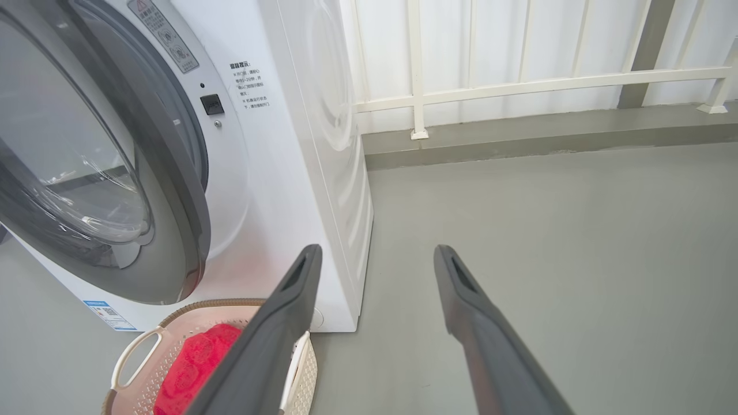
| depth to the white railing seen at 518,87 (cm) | 112.2 |
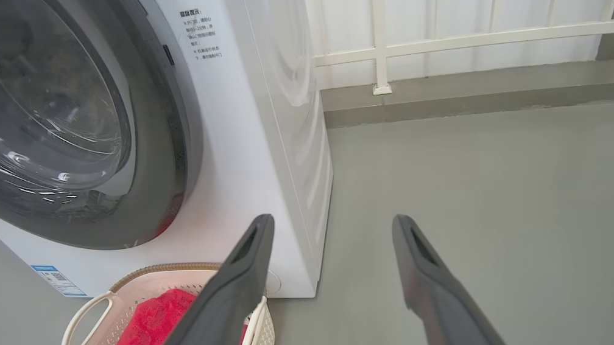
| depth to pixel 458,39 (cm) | 113.4 |
